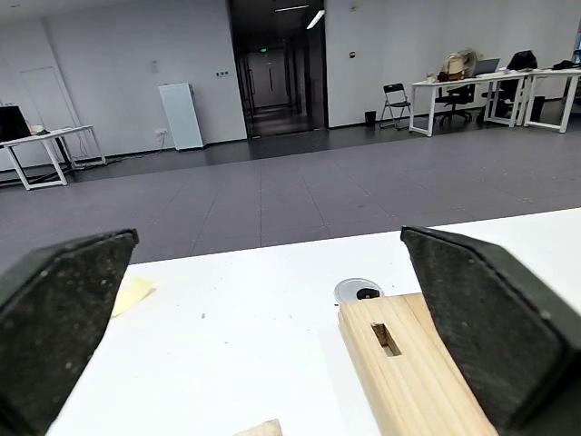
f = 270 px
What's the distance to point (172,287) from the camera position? It's 396 millimeters away.
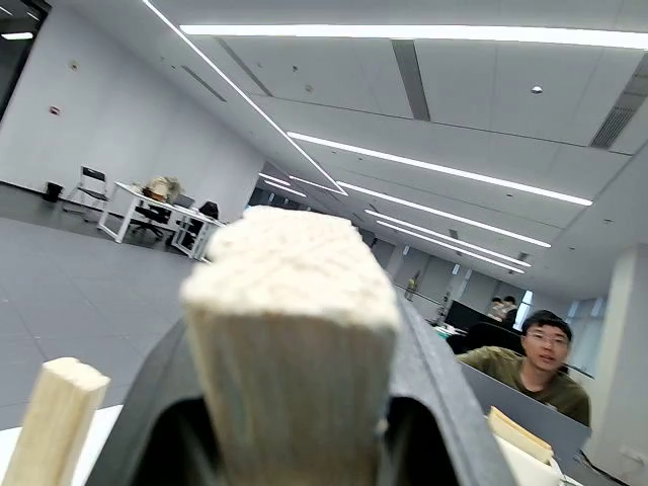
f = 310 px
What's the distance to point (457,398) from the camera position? It's 61 millimeters away.
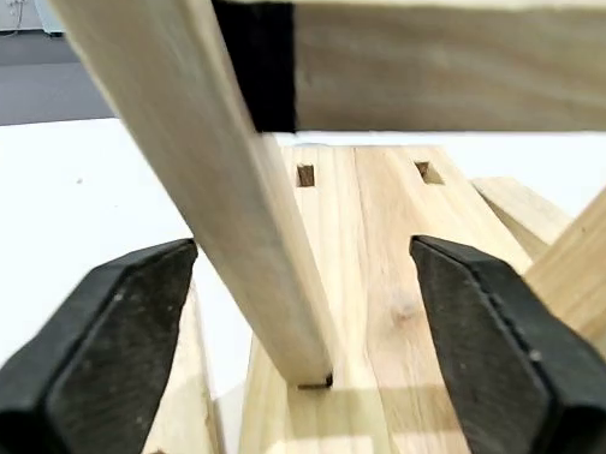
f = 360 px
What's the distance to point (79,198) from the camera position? It's 282 millimeters away.
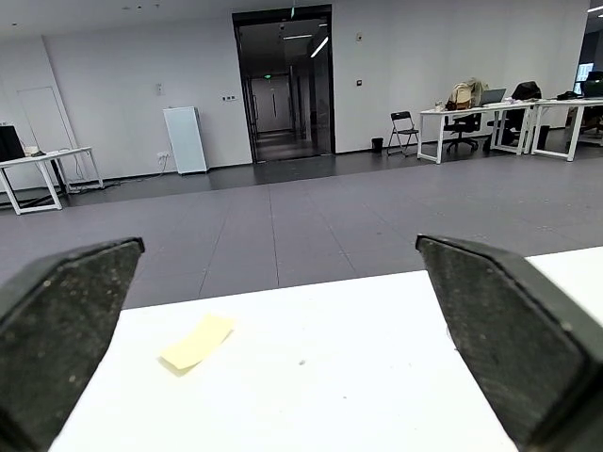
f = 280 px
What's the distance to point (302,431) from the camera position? It's 236 millimeters away.
